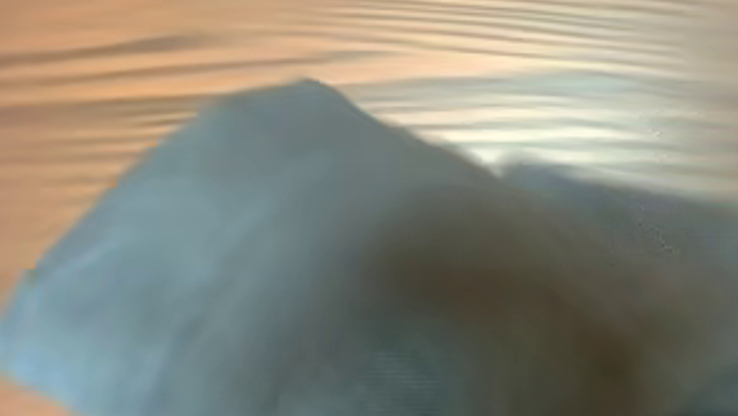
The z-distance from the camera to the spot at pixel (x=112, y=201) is 13.5 inches.
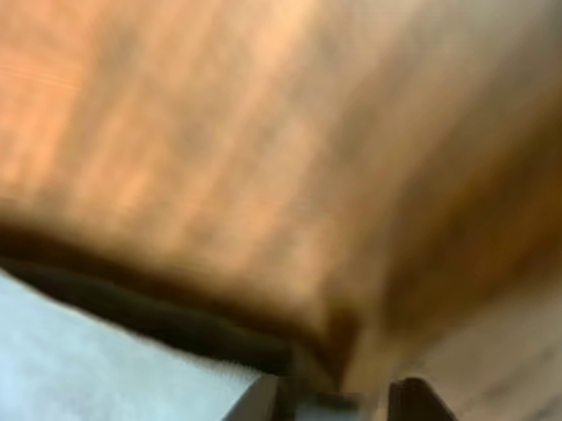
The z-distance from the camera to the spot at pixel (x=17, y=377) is 5.4 inches.
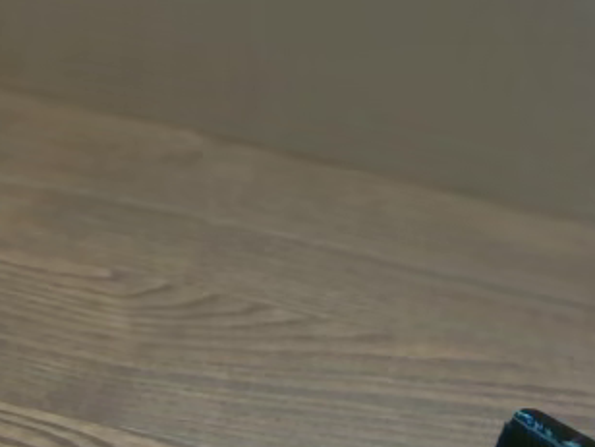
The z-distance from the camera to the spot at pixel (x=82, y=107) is 23.4 inches.
